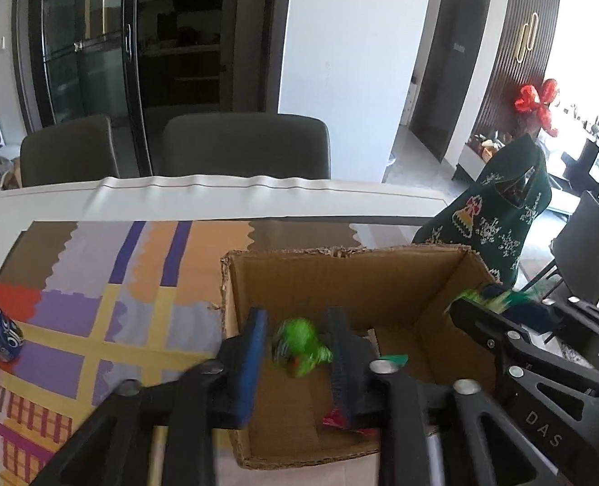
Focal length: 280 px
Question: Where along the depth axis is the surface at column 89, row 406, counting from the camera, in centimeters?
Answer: roughly 20.5 cm

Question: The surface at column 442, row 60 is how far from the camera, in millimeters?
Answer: roughly 2478 mm

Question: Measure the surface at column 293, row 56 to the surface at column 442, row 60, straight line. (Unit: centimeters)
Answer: roughly 269.8 cm

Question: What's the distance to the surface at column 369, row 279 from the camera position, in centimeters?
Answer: roughly 24.0 cm

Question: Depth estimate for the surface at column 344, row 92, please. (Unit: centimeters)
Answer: roughly 111.4 cm

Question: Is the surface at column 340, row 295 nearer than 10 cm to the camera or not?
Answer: no

